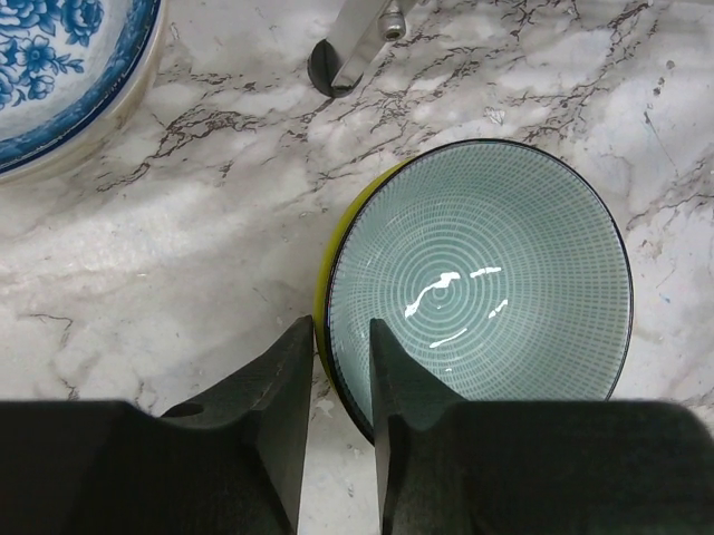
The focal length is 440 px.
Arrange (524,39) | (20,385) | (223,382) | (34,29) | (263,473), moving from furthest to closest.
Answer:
(524,39), (20,385), (34,29), (223,382), (263,473)

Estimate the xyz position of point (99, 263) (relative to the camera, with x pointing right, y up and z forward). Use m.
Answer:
(-0.101, 0.004, 0.168)

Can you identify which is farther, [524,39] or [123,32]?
[524,39]

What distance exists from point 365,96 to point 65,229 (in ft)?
0.439

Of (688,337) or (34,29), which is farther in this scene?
(688,337)

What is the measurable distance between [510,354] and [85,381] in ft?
0.558

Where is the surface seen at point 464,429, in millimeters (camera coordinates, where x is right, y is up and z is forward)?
(8, -12, 33)

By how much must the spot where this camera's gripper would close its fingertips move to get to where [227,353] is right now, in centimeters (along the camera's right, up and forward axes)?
(-4.9, -1.5, 3.4)

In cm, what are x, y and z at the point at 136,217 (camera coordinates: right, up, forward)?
(-8.8, 2.2, 17.1)

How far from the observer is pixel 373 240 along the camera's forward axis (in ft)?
0.545

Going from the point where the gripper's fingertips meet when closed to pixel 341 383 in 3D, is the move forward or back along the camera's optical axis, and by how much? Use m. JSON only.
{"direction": "back", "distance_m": 0.018}

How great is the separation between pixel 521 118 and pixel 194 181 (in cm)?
16.0

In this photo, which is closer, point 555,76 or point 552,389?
point 552,389

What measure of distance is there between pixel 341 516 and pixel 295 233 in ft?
0.433

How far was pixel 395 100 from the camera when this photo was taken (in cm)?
20.0

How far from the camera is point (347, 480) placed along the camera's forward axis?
0.659ft

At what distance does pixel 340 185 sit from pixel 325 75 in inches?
1.83

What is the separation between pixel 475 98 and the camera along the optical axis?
0.212 meters

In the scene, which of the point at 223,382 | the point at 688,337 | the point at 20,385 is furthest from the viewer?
the point at 688,337

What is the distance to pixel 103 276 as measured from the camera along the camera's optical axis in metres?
0.168

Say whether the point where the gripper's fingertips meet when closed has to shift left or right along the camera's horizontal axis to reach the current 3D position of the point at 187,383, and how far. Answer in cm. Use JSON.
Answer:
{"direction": "left", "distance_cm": 6.4}

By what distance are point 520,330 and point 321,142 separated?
117 mm

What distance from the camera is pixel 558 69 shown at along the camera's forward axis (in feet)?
0.737

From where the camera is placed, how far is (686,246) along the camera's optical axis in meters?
0.256

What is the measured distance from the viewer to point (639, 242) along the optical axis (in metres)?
0.245

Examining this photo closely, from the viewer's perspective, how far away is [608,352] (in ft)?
0.523

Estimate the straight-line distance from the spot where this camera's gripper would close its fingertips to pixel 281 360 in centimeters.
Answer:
4.7
